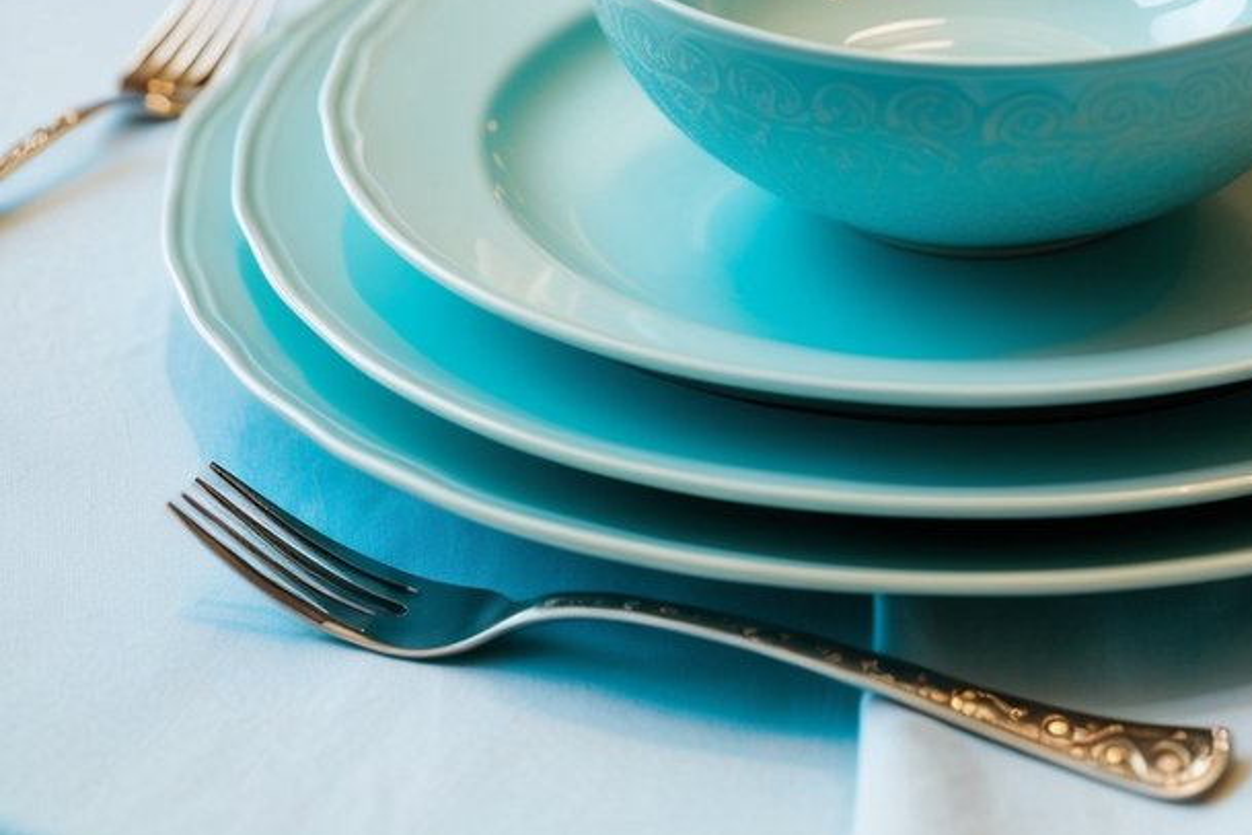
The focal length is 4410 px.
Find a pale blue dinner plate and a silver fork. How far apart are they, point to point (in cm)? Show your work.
Pale blue dinner plate: pixel (1006, 447), depth ≈ 76.1 cm
Silver fork: pixel (475, 622), depth ≈ 75.6 cm
Offset across the image ≈ 9.6 cm
Depth offset = 76.1 − 75.6 = 0.5 cm
Total distance = √(offset across the image² + depth offset²) = √(9.6² + 0.5²) = 9.6 cm
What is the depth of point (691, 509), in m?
0.763
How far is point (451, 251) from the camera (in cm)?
78.8
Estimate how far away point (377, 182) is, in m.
0.806
